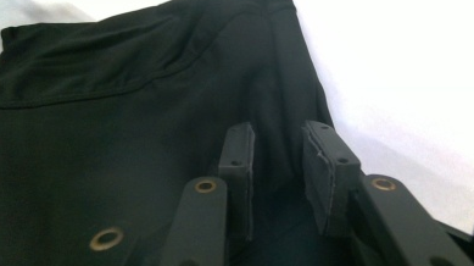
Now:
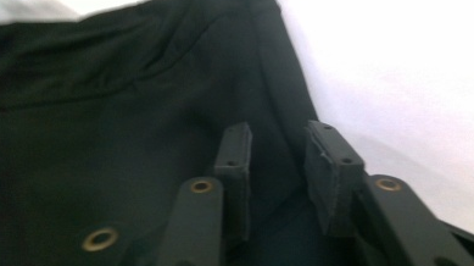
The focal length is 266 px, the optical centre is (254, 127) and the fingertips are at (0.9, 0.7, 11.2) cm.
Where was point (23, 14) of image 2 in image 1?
[43, 18]
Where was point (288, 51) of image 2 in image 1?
[301, 50]
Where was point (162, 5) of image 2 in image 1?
[181, 5]
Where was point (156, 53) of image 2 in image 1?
[175, 52]
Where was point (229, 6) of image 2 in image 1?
[246, 5]
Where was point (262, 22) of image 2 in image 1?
[278, 20]
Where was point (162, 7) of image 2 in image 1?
[181, 7]
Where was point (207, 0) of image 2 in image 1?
out of view
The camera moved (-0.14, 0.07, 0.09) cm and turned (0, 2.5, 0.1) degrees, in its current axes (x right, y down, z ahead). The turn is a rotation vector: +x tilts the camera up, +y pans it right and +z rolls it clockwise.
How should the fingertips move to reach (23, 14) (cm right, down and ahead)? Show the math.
Match in image 1: (43, 18)
Lens distortion: small
Corrected for the turn = (43, 18) rotated by (0, -2.5, -0.1) degrees = (23, 14)
Parallax in x = 23 - 23 = 0 px, too small to triangulate
Estimated depth ~ 21.5 cm
Right of the camera ~ -18.8 cm
Down from the camera ~ -9.3 cm
Offset = (right, down, depth) - fingertips = (-18.8, -9.3, 21.5) - (0.9, 0.7, 11.2) = (-19.7, -10.0, 10.3) cm
Between the fingers? no
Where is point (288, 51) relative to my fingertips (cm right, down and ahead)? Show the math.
Match in image 1: (301, 50)
Lens distortion: small
Corrected for the turn = (301, 50) rotated by (0, -2.5, -0.1) degrees = (289, 50)
Parallax in x = 289 - 288 = 1 px, too small to triangulate
Estimated depth ~ 14.1 cm
Right of the camera = (x - centre x) * depth / focal length = (288 - 254) * 14.1 / 266 = 1.8 cm
Down from the camera = (y - centre y) * depth / focal length = (51 - 127) * 14.1 / 266 = -4.0 cm
Offset = (right, down, depth) - fingertips = (1.8, -4.0, 14.1) - (0.9, 0.7, 11.2) = (0.9, -4.7, 2.9) cm
Between the fingers? no
